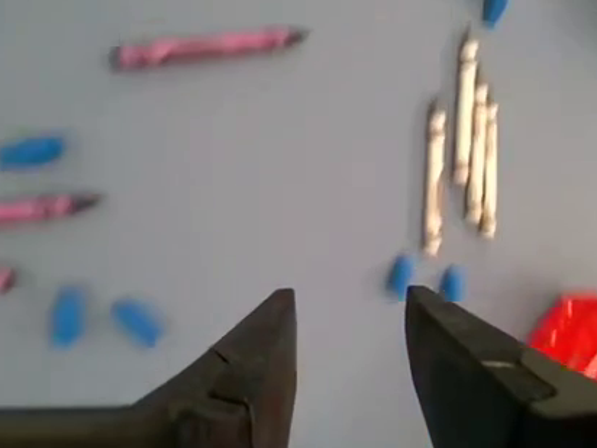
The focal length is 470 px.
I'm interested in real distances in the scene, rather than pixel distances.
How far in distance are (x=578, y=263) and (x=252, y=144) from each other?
0.863ft

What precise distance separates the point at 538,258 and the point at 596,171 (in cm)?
8.1

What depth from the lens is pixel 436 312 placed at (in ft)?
0.290

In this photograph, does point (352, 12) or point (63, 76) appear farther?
point (352, 12)

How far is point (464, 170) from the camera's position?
0.278m

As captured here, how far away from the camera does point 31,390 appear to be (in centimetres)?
20.4

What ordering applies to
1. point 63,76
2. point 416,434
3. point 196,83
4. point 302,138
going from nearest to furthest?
point 63,76
point 196,83
point 302,138
point 416,434

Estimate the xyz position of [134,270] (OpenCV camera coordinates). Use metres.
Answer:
(-0.075, 0.021, 0.216)

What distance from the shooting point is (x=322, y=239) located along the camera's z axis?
25.3 centimetres

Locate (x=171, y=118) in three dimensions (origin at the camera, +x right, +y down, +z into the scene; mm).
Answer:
(-57, -48, 216)

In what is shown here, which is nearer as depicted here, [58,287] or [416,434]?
[58,287]

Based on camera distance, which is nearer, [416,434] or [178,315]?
[178,315]

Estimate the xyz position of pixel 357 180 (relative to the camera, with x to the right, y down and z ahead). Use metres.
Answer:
(0.032, -0.024, 0.258)

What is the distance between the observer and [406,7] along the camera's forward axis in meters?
0.258

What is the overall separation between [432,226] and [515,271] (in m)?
0.086

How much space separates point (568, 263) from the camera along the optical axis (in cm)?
33.7

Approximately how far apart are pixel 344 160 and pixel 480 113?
0.305 feet

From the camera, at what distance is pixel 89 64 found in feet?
0.656

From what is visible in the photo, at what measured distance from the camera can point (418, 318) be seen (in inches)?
3.64

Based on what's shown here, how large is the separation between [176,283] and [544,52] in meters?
0.270

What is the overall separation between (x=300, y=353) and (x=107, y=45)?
176 millimetres

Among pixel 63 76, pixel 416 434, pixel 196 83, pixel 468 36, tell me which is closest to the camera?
pixel 63 76

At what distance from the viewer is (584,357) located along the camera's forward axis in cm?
28.2
